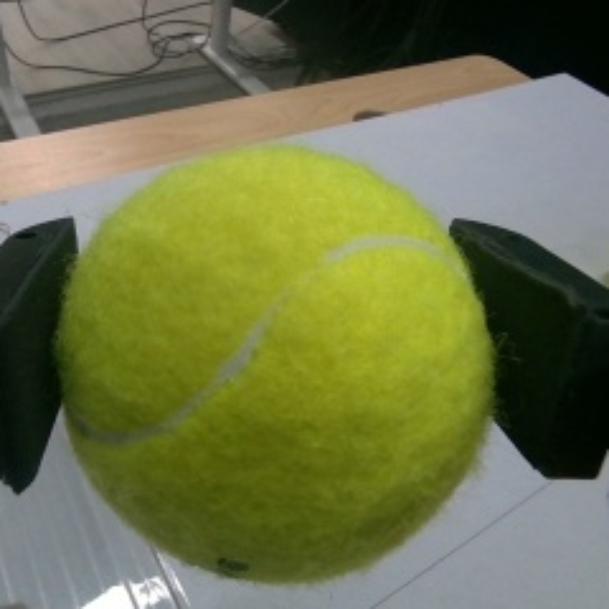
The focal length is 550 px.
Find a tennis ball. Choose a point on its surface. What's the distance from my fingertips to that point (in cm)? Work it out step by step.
Where the fingertips would meet: at (249, 280), depth ~ 10.8 cm
Tennis ball: at (275, 341), depth ~ 6.9 cm
Forward = object depth - fingertip depth = 6.9 - 10.8 = -3.9 cm
Right of the fingertips ~ 0.2 cm
Down from the fingertips ~ 0.9 cm
Straight-line distance = sqrt(forward**2 + right**2 + down**2) = sqrt((-3.9)**2 + 0.2**2 + 0.9**2) = 4.0 cm
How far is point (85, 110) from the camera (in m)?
1.73
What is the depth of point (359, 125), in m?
0.47
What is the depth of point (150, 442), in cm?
7.6
